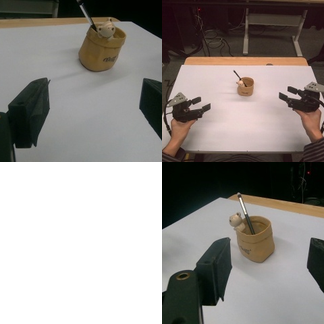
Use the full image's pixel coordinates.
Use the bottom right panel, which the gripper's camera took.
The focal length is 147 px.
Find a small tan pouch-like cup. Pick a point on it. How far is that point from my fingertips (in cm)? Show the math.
Where the fingertips would meet: at (268, 251), depth ~ 11.2 cm
Small tan pouch-like cup: at (255, 243), depth ~ 28.5 cm
Forward = object depth - fingertip depth = 28.5 - 11.2 = 17.3 cm
Right of the fingertips ~ -1.2 cm
Down from the fingertips ~ -0.6 cm
Total distance = sqrt(forward**2 + right**2 + down**2) = sqrt(17.3**2 + (-1.2)**2 + (-0.6)**2) = 17.4 cm
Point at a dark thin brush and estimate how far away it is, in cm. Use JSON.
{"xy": [245, 214], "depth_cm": 32.3}
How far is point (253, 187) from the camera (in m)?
1.269
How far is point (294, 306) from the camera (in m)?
0.236
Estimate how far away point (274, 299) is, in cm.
25.1
